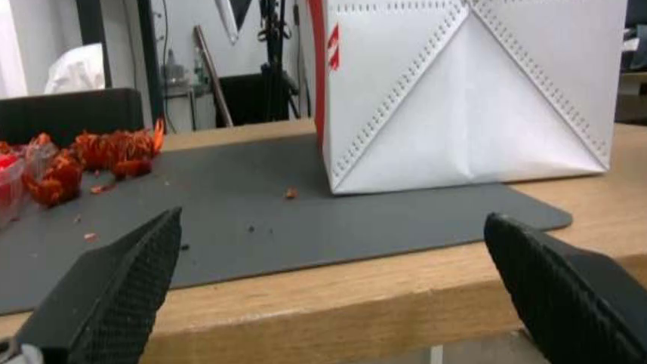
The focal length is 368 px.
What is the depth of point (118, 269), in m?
0.09
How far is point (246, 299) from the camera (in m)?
0.16
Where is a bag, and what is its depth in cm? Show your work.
Pixel: (467, 60)
Edges: (324, 63), (620, 63)
Size in pixels = 620 - 324 = 296 px
Actual size ≈ 19.8 cm
Distance = focal length × actual size / size in pixels = 368 × 19.8 / 296 = 24.6 cm
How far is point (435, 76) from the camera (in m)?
0.25
